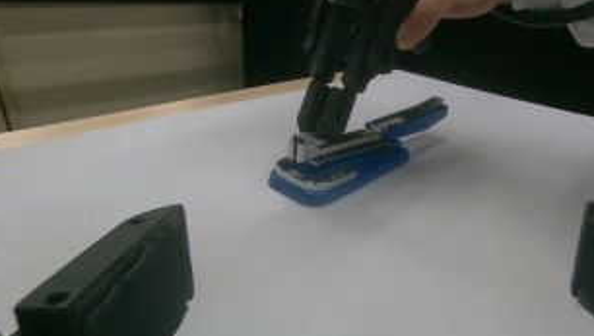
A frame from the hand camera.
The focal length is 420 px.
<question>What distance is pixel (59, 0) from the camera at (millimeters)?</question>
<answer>Pixel (59, 0) sits 1423 mm from the camera.</answer>
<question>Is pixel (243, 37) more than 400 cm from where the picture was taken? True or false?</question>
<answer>false</answer>
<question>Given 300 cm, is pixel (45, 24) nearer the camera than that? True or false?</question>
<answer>true</answer>
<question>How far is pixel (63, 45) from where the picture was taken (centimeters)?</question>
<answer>From the viewpoint of this photo, pixel (63, 45) is 147.1 cm away.</answer>
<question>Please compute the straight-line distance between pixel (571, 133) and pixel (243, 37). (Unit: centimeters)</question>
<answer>Pixel (571, 133) and pixel (243, 37) are 139.5 cm apart.</answer>
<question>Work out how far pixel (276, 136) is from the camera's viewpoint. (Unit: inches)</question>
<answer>Pixel (276, 136) has a depth from the camera of 16.7 in.</answer>
